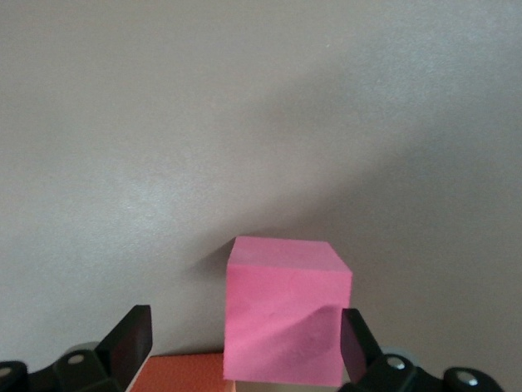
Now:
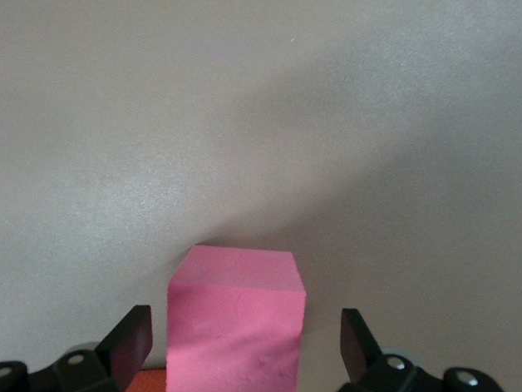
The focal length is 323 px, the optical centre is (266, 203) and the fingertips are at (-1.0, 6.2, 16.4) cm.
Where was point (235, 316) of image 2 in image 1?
[288, 294]
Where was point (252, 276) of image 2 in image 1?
[300, 260]
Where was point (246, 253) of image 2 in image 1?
[287, 242]
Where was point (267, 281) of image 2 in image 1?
[314, 264]
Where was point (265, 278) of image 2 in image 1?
[312, 261]
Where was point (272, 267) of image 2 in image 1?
[314, 253]
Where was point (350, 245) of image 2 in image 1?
[381, 235]
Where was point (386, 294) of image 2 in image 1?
[416, 281]
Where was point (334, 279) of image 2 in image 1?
[367, 266]
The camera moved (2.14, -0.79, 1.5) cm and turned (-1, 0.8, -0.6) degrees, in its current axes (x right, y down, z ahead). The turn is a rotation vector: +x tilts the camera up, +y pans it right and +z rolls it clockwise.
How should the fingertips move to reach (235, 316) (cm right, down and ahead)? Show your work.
Match in image 1: (288, 294)
Lens distortion: small
Without the rotation = (288, 294) rotated by (1, -0.8, 0.6) degrees = (282, 288)
Disparity in x = 282 - 235 = 47 px
Pixels from centre = 282 - 266 = 16 px
Depth = (focal length * move right - pixels from centre * move ahead) / disparity = (323 * 2.14 - 16 * 1.5) / 47 = (691.22 - 24) / 47 = 667.22 / 47 = 14.2 cm
Right of the camera = (x - centre x) * depth / focal length = (235 - 266) * 14.2 / 323 = -1.4 cm
Down from the camera = (y - centre y) * depth / focal length = (316 - 203) * 14.2 / 323 = 5.0 cm
Offset = (right, down, depth) - fingertips = (-1.4, 5.0, 14.2) - (-1.0, 6.2, 16.4) = (-0.4, -1.2, -2.2) cm
Between the fingers? maybe
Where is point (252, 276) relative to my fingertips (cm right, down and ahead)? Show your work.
Match in image 1: (300, 260)
Lens distortion: small
Without the rotation = (300, 260) rotated by (1, -0.8, 0.6) degrees = (295, 254)
Disparity in x = 295 - 252 = 43 px
Pixels from centre = 295 - 266 = 29 px
Depth = (focal length * move right - pixels from centre * move ahead) / disparity = (323 * 2.14 - 29 * 1.5) / 43 = (691.22 - 43.5) / 43 = 647.72 / 43 = 15.1 cm
Right of the camera = (x - centre x) * depth / focal length = (252 - 266) * 15.1 / 323 = -0.7 cm
Down from the camera = (y - centre y) * depth / focal length = (276 - 203) * 15.1 / 323 = 3.4 cm
Offset = (right, down, depth) - fingertips = (-0.7, 3.4, 15.1) - (-1.0, 6.2, 16.4) = (0.3, -2.8, -1.3) cm
Between the fingers? no
